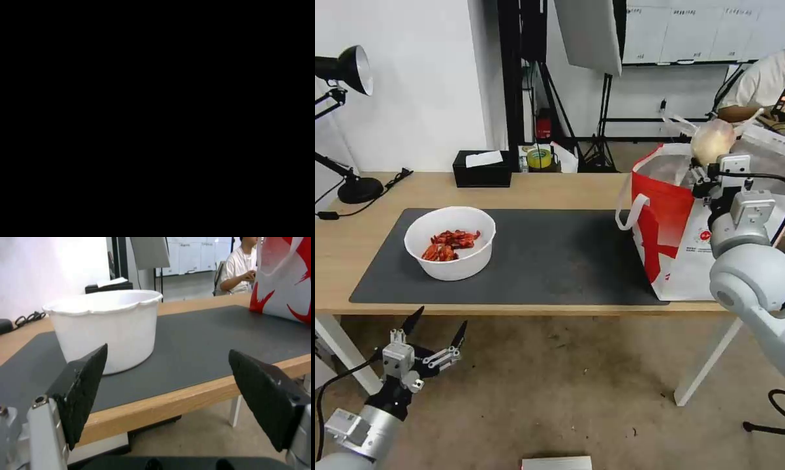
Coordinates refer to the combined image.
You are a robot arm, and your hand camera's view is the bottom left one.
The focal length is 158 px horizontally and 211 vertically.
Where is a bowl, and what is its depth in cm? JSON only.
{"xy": [103, 324], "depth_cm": 25.6}
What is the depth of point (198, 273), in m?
3.211
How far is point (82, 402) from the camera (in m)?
0.096
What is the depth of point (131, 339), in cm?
29.2
